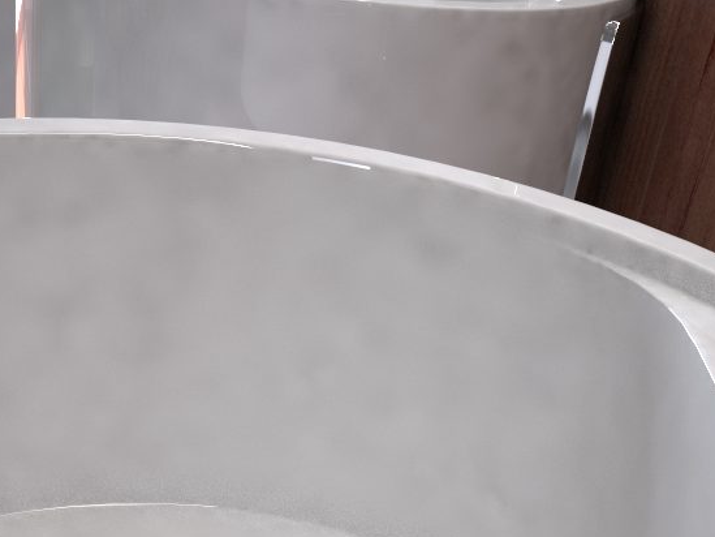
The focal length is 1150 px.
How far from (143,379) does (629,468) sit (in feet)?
0.59

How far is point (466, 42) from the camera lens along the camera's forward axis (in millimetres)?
630

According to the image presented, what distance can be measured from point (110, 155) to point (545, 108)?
14.1 inches

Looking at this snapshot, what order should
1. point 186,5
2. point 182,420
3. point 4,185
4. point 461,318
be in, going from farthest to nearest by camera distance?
point 186,5 → point 182,420 → point 461,318 → point 4,185

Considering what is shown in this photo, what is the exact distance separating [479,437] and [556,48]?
0.32m

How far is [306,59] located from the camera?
62 centimetres

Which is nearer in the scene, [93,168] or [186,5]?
[93,168]

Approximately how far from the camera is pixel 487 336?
40 cm

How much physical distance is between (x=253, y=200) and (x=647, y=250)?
133 mm

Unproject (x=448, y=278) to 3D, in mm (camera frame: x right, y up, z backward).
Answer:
(31, -3, -401)

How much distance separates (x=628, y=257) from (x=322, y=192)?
105 millimetres

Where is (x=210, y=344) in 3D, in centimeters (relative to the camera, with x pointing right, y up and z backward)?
(-5, -3, -43)

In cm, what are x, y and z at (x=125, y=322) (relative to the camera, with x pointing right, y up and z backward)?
(-8, -2, -42)

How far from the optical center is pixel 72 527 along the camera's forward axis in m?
0.43

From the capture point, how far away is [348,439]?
1.44 ft

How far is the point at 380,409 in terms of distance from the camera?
0.43 meters

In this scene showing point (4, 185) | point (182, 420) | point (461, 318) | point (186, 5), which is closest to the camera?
point (4, 185)

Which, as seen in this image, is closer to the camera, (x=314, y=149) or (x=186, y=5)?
(x=314, y=149)

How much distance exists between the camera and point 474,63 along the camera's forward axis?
637 mm

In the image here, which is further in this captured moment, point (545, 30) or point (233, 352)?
point (545, 30)

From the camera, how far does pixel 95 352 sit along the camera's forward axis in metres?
0.42

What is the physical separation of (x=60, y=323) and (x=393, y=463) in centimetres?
13

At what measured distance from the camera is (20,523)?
0.43 metres
